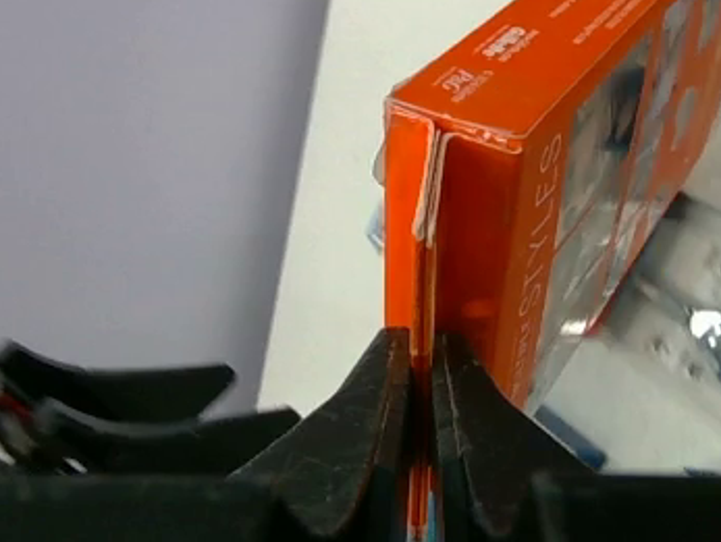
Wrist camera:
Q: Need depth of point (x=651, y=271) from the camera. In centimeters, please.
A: 51.1
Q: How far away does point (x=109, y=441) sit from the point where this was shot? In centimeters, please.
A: 35.1
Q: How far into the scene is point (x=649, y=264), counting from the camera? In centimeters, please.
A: 51.3
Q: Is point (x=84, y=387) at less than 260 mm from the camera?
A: no
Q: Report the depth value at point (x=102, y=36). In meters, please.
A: 0.816
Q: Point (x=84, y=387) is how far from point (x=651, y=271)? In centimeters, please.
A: 34.1
